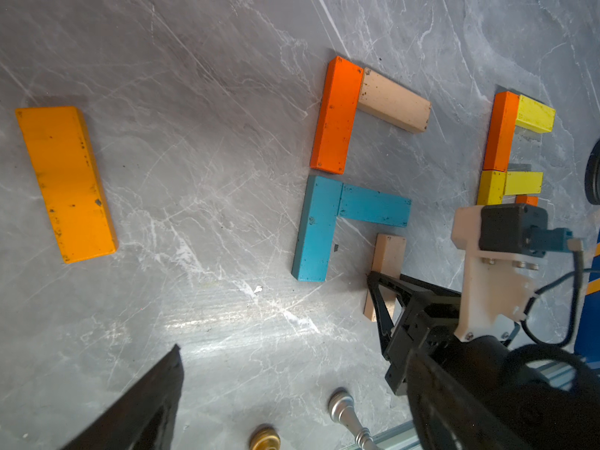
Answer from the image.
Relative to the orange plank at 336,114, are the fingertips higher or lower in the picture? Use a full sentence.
In the picture, the fingertips appear lower than the orange plank at 336,114.

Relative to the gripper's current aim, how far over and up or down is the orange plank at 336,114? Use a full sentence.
Move the gripper 3.4 centimetres to the right and 6.7 centimetres up.

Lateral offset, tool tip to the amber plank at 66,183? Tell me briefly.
From here, 14.0 centimetres to the left.

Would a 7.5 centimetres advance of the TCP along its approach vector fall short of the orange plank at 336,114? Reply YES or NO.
YES

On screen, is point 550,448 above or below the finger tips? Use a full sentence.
In the shot, point 550,448 is below the finger tips.

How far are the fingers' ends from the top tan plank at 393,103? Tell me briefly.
Distance is 23.3 centimetres.

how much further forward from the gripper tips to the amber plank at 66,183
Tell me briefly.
8.4 centimetres or so.

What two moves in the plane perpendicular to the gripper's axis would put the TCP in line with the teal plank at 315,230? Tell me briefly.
It's 1.6 centimetres to the right and 2.0 centimetres down.

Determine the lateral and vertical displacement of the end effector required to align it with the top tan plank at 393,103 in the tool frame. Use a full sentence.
The gripper should go 9.2 centimetres to the right and 7.3 centimetres up.

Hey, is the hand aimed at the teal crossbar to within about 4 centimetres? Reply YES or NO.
NO

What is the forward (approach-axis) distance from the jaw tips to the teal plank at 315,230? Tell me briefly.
Roughly 13.6 centimetres.

